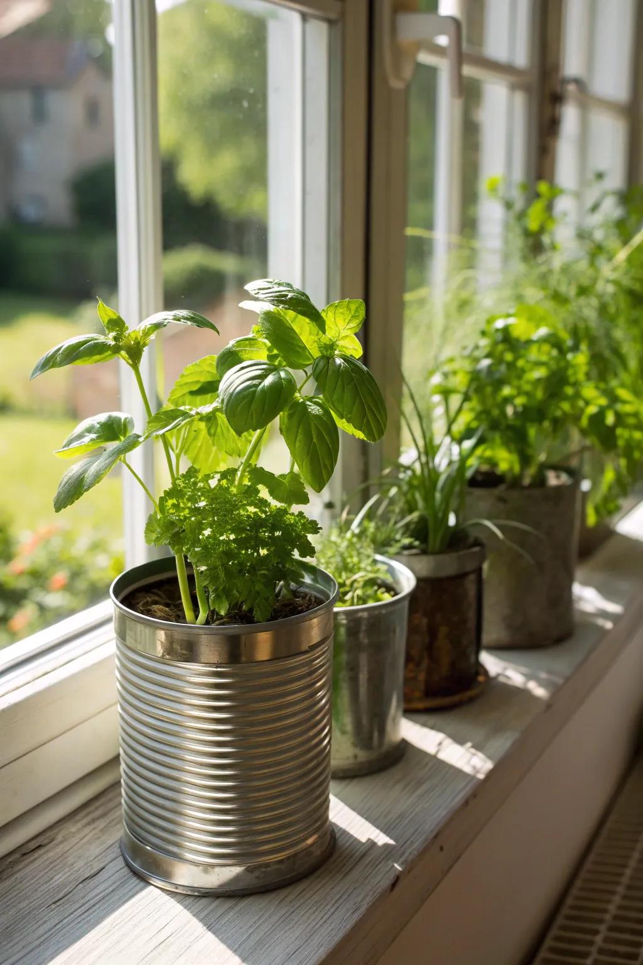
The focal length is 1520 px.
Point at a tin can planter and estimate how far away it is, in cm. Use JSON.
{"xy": [223, 744], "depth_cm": 73.5}
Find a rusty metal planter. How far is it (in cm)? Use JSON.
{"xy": [533, 574], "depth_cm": 108.4}
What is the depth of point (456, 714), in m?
0.991
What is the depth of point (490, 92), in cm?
132.4
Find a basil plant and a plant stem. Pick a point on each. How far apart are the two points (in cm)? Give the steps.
Basil plant: at (232, 438), depth ≈ 76.0 cm
Plant stem: at (172, 477), depth ≈ 75.1 cm
Gap across the image ≈ 3.4 cm
Depth gap = 76.0 − 75.1 = 0.9 cm
Straight-line distance = √(gap across the image² + depth gap²) = √(3.4² + 0.9²) = 3.5 cm
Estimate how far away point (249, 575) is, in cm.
72.6
